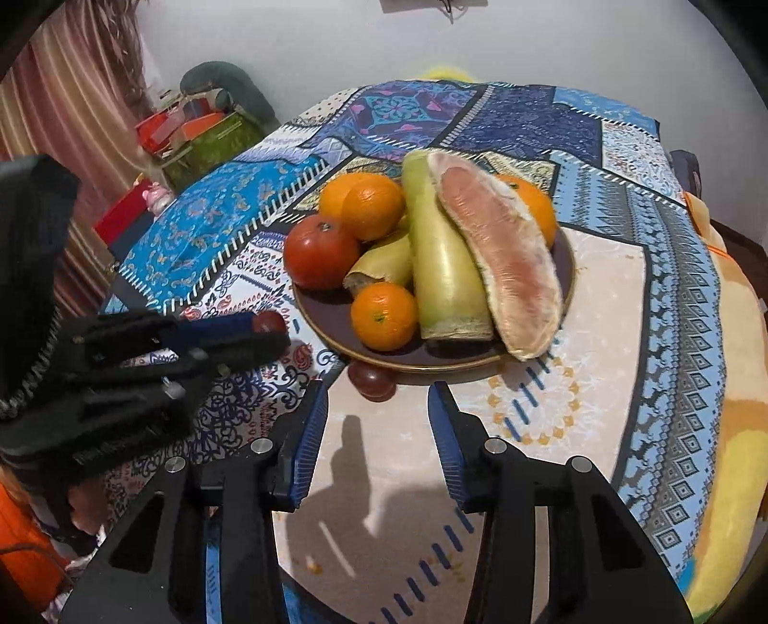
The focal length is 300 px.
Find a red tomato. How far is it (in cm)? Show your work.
Position in the image: (318, 252)
Opposite edges: (299, 285), (338, 222)
Span in pixels = sqrt((338 - 299)**2 + (285 - 222)**2) = 74 px
True span ~ 4.4 cm
Depth = focal length * true span / span in pixels = 300 * 4.4 / 74 = 17.8 cm
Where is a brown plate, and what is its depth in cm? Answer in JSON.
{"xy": [326, 310], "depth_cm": 17.8}
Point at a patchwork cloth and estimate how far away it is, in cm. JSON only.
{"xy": [366, 545], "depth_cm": 10.6}
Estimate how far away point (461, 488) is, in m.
0.067
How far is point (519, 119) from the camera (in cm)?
30.8
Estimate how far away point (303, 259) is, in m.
0.165
